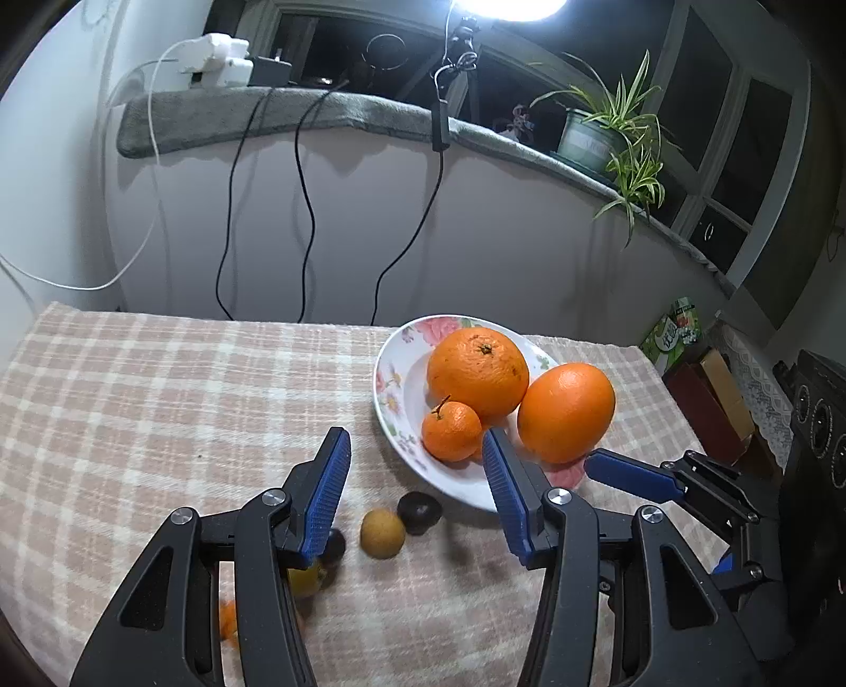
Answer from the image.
On the image's horizontal axis, does the floral white plate located at (394, 381) fall left or right of the potted plant?
Options: right | left
left
Horizontally in the photo, is the path from the potted plant to the mandarin to the right or to the left?
Options: right | left
left
With the gripper camera view in mind, would the mandarin be narrower than 8 cm?
Options: Yes | No
Yes
Going by the picture alone, is the potted plant up or down from the floral white plate located at (394, 381)? One word.
Options: up | down
up
